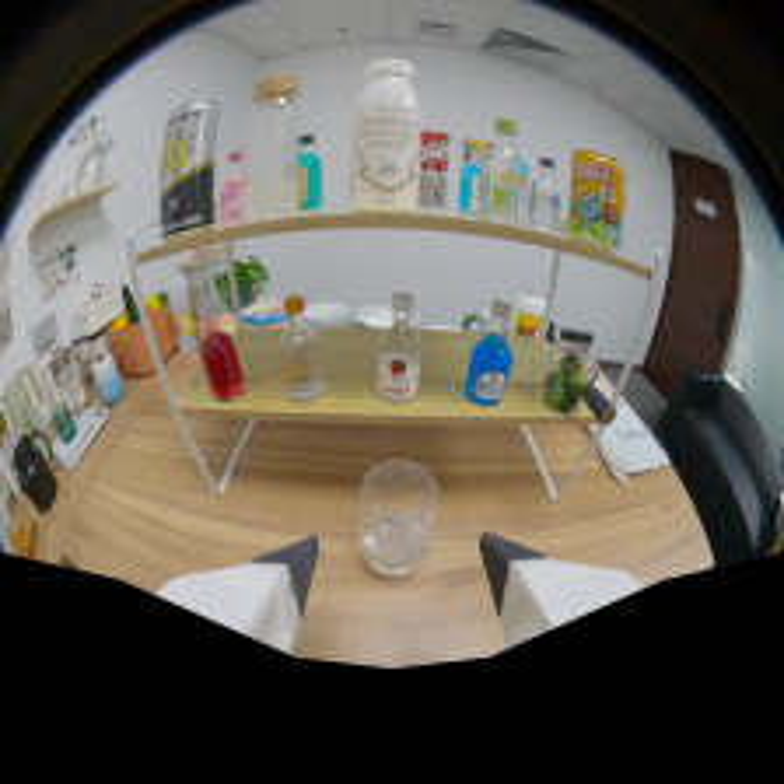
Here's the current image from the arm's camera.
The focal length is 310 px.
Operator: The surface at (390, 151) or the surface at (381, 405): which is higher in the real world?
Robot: The surface at (390, 151).
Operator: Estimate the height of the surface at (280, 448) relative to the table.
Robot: Around 0 mm.
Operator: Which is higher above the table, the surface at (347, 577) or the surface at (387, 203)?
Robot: The surface at (387, 203).
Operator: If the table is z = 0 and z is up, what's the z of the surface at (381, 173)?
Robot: Around 358 mm.
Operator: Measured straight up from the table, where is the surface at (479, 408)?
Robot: Around 159 mm.
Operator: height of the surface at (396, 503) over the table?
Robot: Around 68 mm.
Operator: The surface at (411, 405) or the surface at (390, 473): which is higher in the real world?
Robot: The surface at (411, 405).
